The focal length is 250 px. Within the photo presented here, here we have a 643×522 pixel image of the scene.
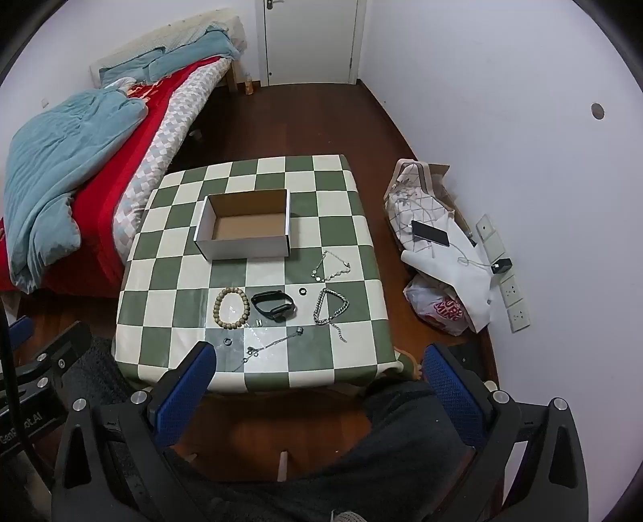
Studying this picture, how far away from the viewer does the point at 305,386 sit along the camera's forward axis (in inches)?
15.38

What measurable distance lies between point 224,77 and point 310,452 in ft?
9.046

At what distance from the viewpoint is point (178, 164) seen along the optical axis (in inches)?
50.03

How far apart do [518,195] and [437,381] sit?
32.98 inches

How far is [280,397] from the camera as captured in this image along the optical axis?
29.43 inches

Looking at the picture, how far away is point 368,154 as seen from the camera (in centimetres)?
135.9

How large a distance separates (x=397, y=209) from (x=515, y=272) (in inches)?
19.56

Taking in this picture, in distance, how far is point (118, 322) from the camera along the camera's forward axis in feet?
1.304

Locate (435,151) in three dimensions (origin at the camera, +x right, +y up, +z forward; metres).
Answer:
(0.580, 0.610, 1.042)

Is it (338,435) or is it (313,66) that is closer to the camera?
(338,435)

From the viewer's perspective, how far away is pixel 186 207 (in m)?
0.543

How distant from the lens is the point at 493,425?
0.051 metres

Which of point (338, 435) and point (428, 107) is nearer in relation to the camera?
point (338, 435)

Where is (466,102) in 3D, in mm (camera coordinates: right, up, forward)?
(603, 701, 702)

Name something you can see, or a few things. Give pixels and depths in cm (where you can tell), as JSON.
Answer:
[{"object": "thin beaded chain", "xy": [331, 266]}, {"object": "empty white cardboard box", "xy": [245, 245], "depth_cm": 44.1}, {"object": "phone", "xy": [430, 233], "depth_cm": 83.4}, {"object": "black wristband", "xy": [274, 307], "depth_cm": 44.0}, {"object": "green-and-cream checkered table", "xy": [176, 289], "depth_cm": 44.4}, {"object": "wooden bead bracelet", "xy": [232, 308]}]

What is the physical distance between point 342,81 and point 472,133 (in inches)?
71.34

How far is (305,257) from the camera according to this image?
49.0 centimetres

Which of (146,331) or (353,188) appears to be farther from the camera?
(353,188)
